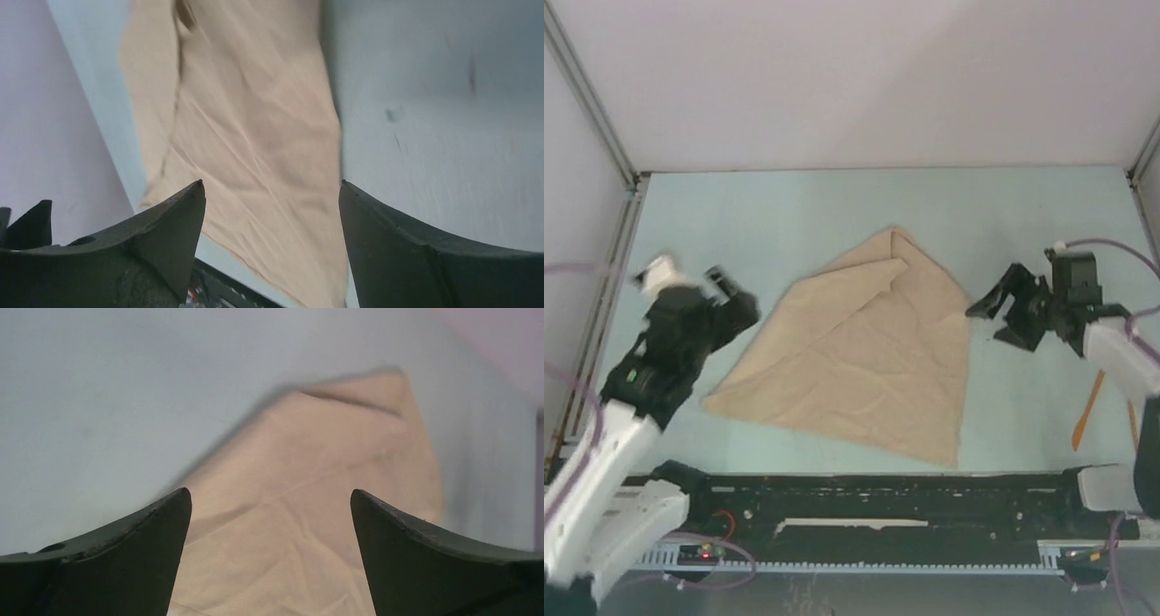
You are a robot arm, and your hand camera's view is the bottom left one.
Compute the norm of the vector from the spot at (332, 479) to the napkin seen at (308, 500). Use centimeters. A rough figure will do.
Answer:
The distance is about 5 cm.
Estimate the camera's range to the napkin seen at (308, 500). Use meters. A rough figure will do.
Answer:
About 0.37 m.
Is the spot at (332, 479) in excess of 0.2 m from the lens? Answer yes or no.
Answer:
Yes.
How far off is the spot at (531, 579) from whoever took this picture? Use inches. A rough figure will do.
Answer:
Roughly 2 in.
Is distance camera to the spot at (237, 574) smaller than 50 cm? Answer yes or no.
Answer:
Yes.
